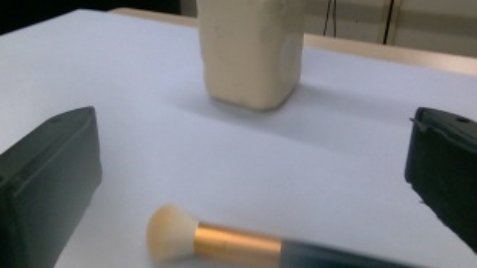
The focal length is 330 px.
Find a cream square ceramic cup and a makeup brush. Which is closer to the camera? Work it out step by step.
Cream square ceramic cup: at (249, 20), depth: about 26.6 cm
Makeup brush: at (181, 238), depth: about 17.9 cm
Comparison: 17.9 < 26.6
Answer: makeup brush
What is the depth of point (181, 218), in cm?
18.4
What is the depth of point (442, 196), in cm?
8.0
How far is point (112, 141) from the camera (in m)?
0.288
